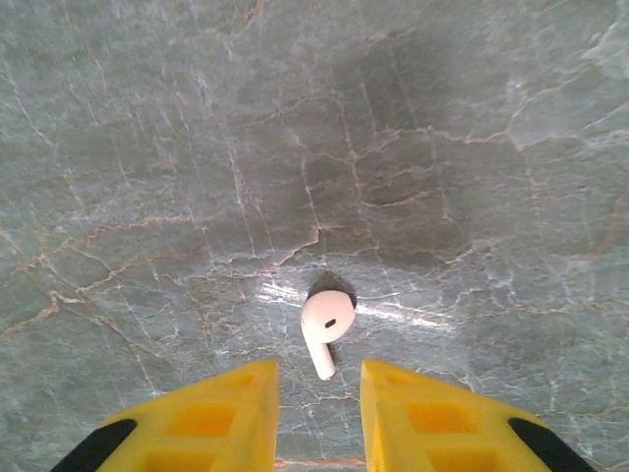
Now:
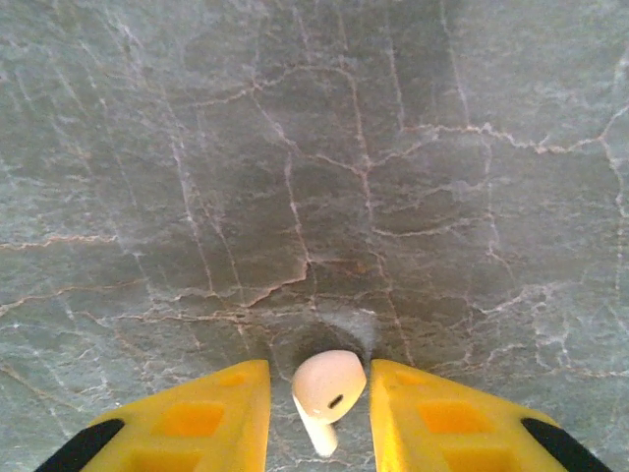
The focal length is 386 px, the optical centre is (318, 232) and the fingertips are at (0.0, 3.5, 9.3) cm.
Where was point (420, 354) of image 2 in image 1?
[404, 299]
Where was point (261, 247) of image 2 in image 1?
[287, 219]
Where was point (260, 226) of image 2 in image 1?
[286, 204]
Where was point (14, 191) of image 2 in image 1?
[127, 188]
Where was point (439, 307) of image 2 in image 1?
[414, 260]
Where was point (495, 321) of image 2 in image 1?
[457, 269]
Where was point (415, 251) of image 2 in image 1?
[392, 217]
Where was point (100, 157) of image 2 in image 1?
[183, 162]
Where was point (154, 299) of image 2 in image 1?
[214, 262]
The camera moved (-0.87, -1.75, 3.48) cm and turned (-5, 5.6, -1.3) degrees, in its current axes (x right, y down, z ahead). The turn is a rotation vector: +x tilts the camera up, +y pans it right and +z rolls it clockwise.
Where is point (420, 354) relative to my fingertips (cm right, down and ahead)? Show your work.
In image 1: (404, 299)
Lens distortion: small
Without the rotation = (404, 299) rotated by (5, -5.6, 1.3) degrees = (363, 265)
Disparity in y = 265 − 354 = -89 px
Pixels from centre = 265 − 232 = 33 px
Depth = (focal length × move down − pixels from centre × move ahead) / disparity = (386 × (-1.75) − 33 × 3.48) / (-89) = (-675.5 − 114.84) / (-89) = -790.34 / (-89) = 8.9 cm
Right of the camera = (x − centre x) × depth / focal length = (420 − 318) × 8.9 / 386 = 2.4 cm
Down from the camera = (y − centre y) × depth / focal length = (354 − 232) × 8.9 / 386 = 2.8 cm
Offset = (right, down, depth) − fingertips = (2.4, 2.8, 8.9) − (0.0, 3.5, 9.3) = (2.4, -0.7, -0.4) cm
Would closing now pinch that exact spot? maybe
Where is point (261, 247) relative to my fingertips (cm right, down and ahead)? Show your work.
In image 1: (287, 219)
Lens distortion: small
Without the rotation = (287, 219) rotated by (5, -5.6, 1.3) degrees = (249, 184)
Disparity in y = 184 − 247 = -63 px
Pixels from centre = 184 − 232 = -48 px
Depth = (focal length × move down − pixels from centre × move ahead) / disparity = (386 × (-1.75) − (-48) × 3.48) / (-63) = (-675.5 − (-167.04)) / (-63) = -508.46 / (-63) = 8.1 cm
Right of the camera = (x − centre x) × depth / focal length = (261 − 318) × 8.1 / 386 = -1.2 cm
Down from the camera = (y − centre y) × depth / focal length = (247 − 232) × 8.1 / 386 = 0.3 cm
Offset = (right, down, depth) − fingertips = (-1.2, 0.3, 8.1) − (0.0, 3.5, 9.3) = (-1.2, -3.2, -1.2) cm
Would closing now pinch that exact spot? no
